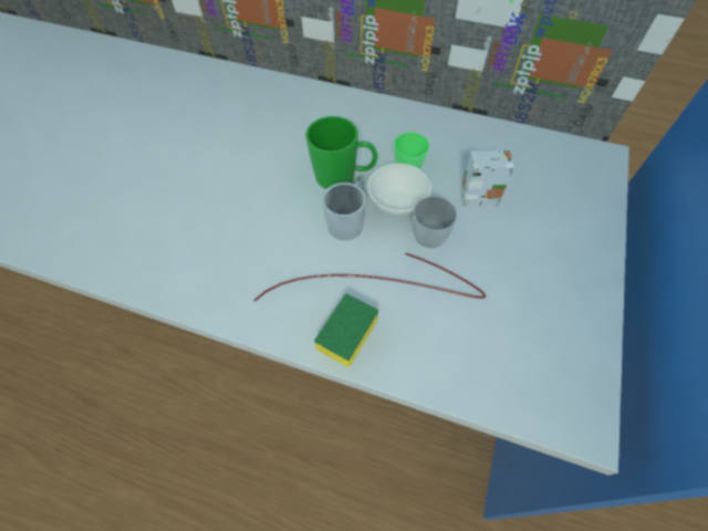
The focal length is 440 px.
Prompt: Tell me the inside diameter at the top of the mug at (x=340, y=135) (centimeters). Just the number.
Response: 8.1

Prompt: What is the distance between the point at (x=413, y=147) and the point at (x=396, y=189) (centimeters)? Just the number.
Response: 9.8

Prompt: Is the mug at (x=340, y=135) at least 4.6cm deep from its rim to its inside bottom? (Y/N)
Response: Y

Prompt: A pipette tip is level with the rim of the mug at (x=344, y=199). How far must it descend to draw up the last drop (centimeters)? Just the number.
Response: 7.0

